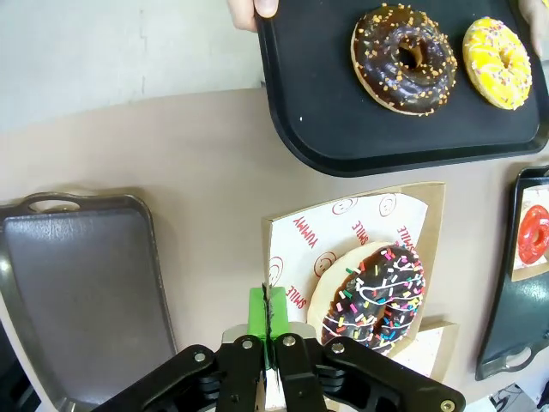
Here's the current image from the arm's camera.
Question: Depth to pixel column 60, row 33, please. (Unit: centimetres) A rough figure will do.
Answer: 83 centimetres

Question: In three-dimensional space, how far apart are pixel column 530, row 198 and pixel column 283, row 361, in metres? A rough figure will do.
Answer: 0.45 metres

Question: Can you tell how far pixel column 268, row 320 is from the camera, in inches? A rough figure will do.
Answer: 5 inches

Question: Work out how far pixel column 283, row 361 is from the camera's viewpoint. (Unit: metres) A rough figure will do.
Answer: 0.09 metres

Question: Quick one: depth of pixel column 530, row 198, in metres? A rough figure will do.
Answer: 0.34 metres

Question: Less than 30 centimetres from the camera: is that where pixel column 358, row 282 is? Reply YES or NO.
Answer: YES

